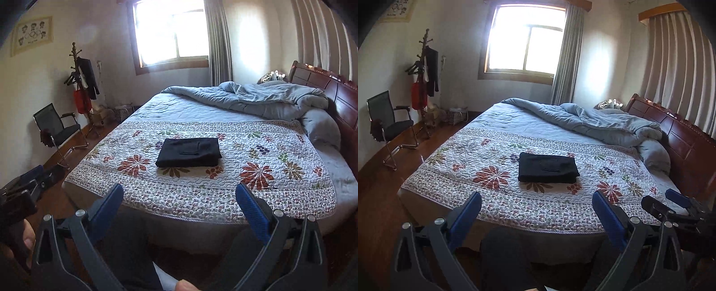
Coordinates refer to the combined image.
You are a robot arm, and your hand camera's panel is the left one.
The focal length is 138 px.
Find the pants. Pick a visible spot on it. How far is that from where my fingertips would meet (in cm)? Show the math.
Where the fingertips would meet: at (181, 185), depth ≈ 12.9 cm
Pants: at (189, 152), depth ≈ 68.3 cm
Forward = object depth − fingertip depth = 68.3 − 12.9 = 55.4 cm
Right of the fingertips ≈ 4.5 cm
Down from the fingertips ≈ -1.0 cm
Straight-line distance = √(forward² + right² + down²) = √(55.4² + 4.5² + (-1.0)²) = 55.6 cm
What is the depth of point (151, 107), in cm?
149.4
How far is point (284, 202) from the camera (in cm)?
40.3
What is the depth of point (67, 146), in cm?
189.5
